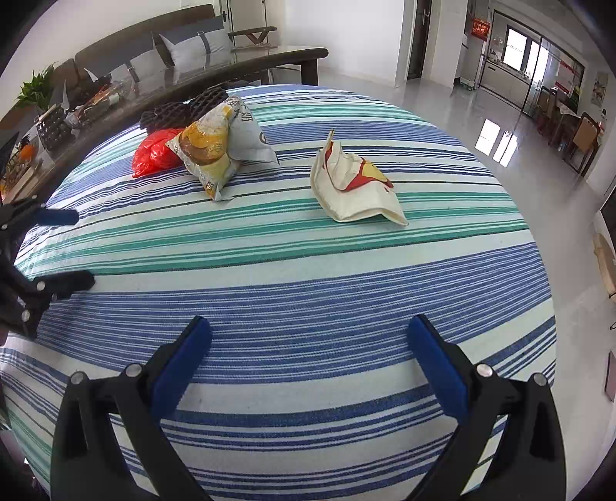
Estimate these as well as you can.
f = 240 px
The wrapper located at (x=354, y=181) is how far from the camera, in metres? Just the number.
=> 0.157
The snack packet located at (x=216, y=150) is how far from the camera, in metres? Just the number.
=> 0.148
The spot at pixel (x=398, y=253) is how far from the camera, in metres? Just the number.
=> 0.136
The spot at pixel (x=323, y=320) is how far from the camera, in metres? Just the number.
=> 0.113
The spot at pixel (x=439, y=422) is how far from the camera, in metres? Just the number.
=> 0.079
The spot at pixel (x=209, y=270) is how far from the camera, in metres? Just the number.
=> 0.130
